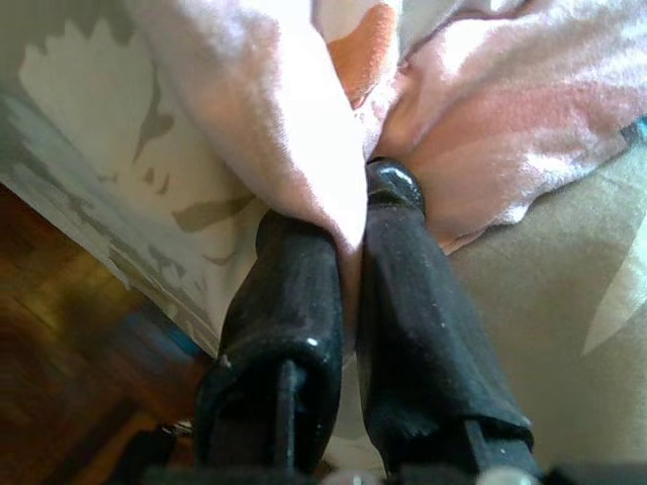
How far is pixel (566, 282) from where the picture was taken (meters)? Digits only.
0.084
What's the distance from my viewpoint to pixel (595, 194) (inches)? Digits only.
3.4
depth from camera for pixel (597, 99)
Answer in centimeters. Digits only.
8.6
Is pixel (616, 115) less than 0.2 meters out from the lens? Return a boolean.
True
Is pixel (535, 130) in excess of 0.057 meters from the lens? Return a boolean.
True
